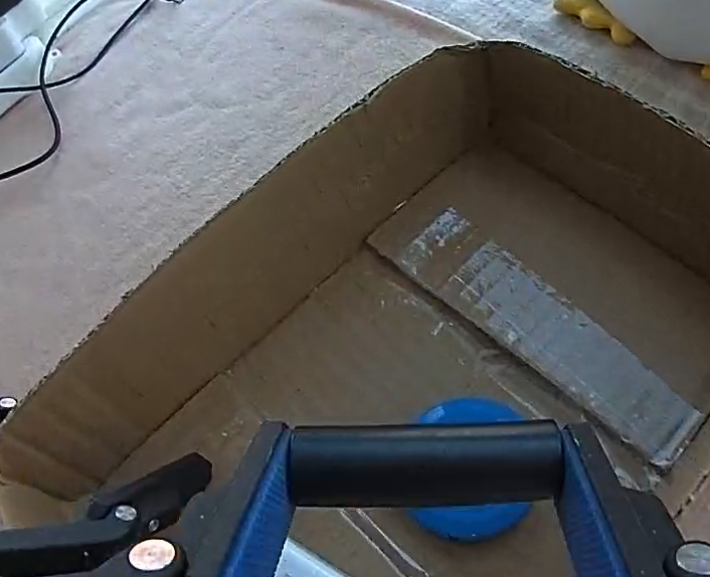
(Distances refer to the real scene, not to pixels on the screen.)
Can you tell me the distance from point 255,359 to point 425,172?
0.357ft

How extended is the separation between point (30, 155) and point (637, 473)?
0.39 metres

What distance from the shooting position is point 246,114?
1.103 feet

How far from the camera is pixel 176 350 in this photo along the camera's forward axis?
0.23 meters

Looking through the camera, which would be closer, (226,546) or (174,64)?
(226,546)

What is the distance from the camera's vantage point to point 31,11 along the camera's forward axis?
40.6 cm

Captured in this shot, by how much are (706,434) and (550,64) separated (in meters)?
0.15

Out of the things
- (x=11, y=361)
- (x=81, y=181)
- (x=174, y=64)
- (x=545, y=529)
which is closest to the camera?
(x=545, y=529)

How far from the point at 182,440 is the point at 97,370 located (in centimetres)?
4.8

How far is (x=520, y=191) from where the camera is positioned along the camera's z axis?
0.26 meters

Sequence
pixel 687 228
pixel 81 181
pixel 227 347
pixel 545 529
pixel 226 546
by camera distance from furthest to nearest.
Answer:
pixel 81 181 → pixel 227 347 → pixel 687 228 → pixel 545 529 → pixel 226 546

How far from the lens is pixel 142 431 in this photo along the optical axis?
9.42 inches

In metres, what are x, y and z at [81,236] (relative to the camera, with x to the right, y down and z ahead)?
(-0.151, -0.028, 0.319)

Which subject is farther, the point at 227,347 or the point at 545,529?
the point at 227,347

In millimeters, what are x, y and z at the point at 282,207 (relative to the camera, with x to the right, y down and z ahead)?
(-27, -30, 230)

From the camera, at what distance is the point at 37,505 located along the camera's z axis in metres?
0.20

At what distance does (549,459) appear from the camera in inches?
4.23

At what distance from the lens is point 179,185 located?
1.049ft

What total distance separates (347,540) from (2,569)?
0.384 feet

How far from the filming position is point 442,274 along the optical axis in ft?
0.81

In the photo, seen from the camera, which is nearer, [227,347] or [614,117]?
[614,117]

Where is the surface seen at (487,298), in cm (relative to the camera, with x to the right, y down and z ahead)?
(5.1, 0.4, 23.9)

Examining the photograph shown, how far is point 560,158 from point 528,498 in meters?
0.18
